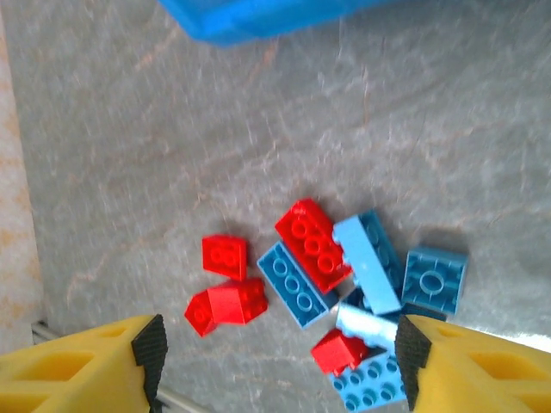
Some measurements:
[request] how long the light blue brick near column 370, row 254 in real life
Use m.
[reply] 0.06m
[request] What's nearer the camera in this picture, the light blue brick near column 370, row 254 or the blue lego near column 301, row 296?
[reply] The light blue brick
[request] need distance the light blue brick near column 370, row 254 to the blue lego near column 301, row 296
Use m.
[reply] 0.07m
